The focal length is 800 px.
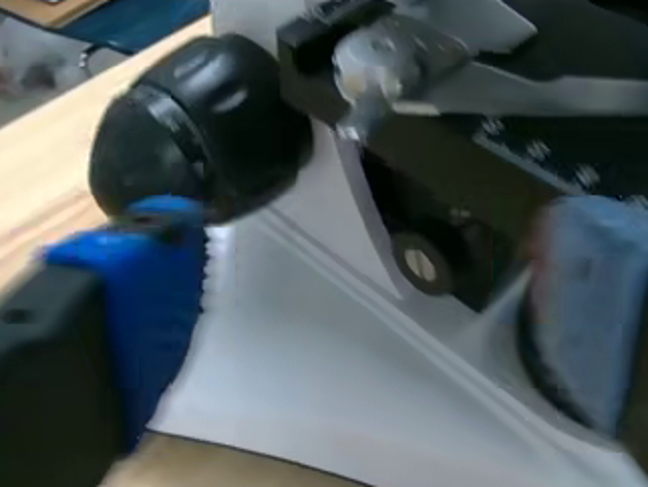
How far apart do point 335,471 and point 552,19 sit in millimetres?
174

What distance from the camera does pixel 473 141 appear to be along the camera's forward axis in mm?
148

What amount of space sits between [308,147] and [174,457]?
14.0cm

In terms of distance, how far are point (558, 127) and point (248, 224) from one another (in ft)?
0.52

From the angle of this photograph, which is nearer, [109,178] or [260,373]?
[109,178]

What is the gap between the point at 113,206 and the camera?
0.720 ft

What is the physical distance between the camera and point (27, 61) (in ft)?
5.08

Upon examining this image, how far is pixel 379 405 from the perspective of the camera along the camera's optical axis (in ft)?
0.82

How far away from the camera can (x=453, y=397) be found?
244mm

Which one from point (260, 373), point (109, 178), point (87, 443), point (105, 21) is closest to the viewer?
point (87, 443)

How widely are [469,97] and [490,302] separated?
10.9 cm

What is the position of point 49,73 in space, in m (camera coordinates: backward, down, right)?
(-1.535, -0.333, -0.538)

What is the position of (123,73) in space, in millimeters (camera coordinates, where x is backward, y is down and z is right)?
(-480, -104, -122)

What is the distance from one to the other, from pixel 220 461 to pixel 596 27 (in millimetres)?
211

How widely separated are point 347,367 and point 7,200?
0.772ft

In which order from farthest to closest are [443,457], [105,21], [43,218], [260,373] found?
[105,21] > [43,218] > [260,373] > [443,457]

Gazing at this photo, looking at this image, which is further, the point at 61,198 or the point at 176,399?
the point at 61,198

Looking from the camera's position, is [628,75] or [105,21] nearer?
[628,75]

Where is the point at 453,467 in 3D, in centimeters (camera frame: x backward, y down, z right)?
(-24.4, 6.9, 4.0)

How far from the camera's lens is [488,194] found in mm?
152

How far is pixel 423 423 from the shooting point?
0.802 ft

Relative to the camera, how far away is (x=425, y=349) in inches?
9.90

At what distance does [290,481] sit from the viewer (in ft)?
0.98
